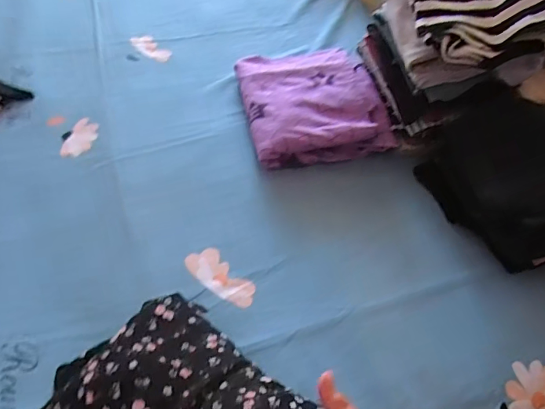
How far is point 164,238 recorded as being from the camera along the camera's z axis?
2.149 ft

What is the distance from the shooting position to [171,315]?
540 millimetres

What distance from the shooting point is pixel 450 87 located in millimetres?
685

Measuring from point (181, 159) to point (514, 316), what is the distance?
0.550m

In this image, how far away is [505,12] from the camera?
0.637 meters

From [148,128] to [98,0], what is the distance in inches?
19.38

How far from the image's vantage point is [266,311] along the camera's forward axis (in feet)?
1.964

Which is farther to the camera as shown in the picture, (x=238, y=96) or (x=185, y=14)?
(x=185, y=14)

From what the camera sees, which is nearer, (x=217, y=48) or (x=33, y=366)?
(x=33, y=366)

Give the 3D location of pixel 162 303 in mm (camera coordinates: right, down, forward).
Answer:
(-132, 119, 552)

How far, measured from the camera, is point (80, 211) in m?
0.691

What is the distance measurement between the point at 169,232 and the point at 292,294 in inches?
7.82

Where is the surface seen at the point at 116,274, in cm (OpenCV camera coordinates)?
(-21.1, 9.5, 62.5)

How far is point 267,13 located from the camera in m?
1.141

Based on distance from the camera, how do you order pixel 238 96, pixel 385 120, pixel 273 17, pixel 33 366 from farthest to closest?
pixel 273 17
pixel 238 96
pixel 385 120
pixel 33 366

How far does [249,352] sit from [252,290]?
86 millimetres

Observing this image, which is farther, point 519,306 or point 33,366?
point 519,306

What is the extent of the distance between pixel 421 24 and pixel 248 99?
0.318m

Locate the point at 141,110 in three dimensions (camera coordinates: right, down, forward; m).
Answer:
(-0.239, -0.172, 0.841)

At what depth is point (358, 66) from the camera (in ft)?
2.794

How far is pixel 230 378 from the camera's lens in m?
0.480

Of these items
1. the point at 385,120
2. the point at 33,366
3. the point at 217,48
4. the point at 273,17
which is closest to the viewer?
the point at 33,366

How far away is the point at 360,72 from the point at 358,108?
10.0cm
